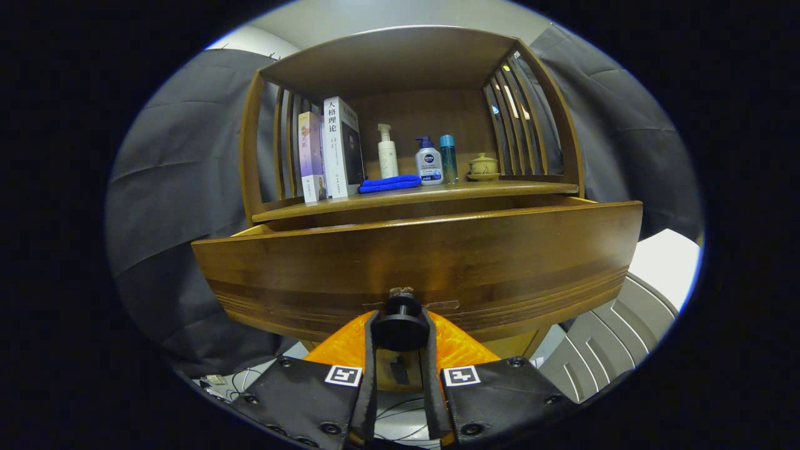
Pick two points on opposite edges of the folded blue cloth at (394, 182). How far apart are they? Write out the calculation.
Actual size ≈ 13.5 cm
Opposite edges: (360, 187), (421, 179)
Size in pixels = √((421 − 360)² + (187 − 179)²) = 62 px
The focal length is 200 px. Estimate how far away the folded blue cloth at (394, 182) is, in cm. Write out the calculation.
Distance from the camera = focal length × actual size / size in pixels = 200 × 13.5 / 62 = 43.5 cm
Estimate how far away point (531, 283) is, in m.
0.14
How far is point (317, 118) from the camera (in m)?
0.38
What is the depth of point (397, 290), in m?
0.14
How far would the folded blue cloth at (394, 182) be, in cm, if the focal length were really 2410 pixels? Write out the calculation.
Distance from the camera = focal length × actual size / size in pixels = 2410 × 13.5 / 62 = 524.8 cm
